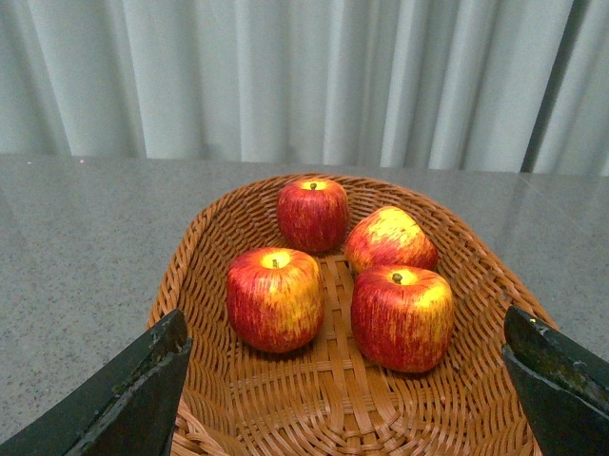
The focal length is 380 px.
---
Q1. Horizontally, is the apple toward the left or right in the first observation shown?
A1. right

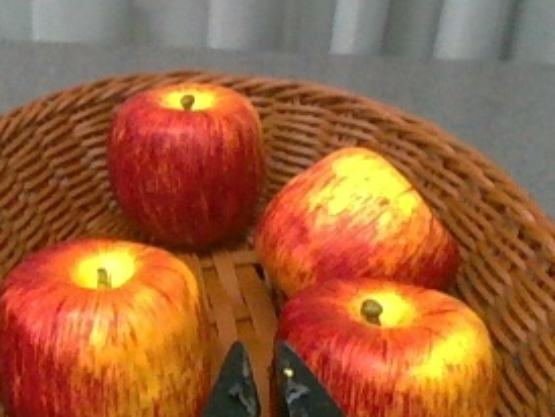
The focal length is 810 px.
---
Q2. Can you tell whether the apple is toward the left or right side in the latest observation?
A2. left

